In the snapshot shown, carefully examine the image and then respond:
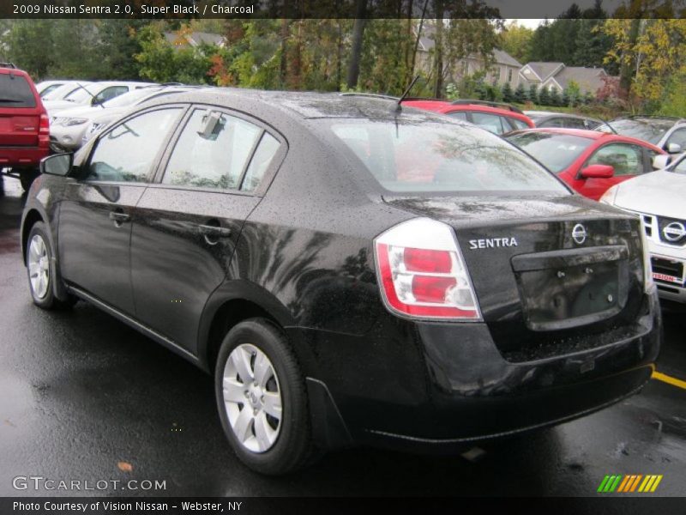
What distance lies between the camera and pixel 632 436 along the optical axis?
12.6 ft

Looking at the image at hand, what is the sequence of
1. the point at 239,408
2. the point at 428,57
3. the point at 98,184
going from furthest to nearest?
the point at 428,57
the point at 98,184
the point at 239,408

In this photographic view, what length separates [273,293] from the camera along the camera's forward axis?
3037 millimetres

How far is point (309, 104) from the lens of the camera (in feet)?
12.3

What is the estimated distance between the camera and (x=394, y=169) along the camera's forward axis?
11.0ft

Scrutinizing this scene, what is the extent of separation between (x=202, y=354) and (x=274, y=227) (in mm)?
881

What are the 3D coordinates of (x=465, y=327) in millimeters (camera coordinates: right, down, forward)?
(456, 261, 2652)

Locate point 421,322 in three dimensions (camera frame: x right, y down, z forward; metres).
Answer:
(0.29, 0.24, 2.63)

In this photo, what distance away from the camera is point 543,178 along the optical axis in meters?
3.78

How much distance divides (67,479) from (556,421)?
7.05ft

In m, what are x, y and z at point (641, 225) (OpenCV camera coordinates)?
(1.43, -0.15, 3.39)

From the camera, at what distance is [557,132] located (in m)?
8.80

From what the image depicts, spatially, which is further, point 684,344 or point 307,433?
point 684,344

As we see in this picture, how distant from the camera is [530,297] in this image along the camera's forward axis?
2820 millimetres

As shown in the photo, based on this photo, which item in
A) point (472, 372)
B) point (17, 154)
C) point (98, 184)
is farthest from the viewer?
point (17, 154)

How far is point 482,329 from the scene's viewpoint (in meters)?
2.67

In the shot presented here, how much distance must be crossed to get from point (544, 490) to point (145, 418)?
205 cm

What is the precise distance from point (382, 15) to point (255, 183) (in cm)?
2275

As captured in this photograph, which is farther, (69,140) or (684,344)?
(69,140)

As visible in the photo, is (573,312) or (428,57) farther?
(428,57)

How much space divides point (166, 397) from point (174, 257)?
88 cm

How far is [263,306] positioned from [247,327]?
0.59 feet

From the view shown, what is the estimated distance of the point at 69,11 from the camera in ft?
138
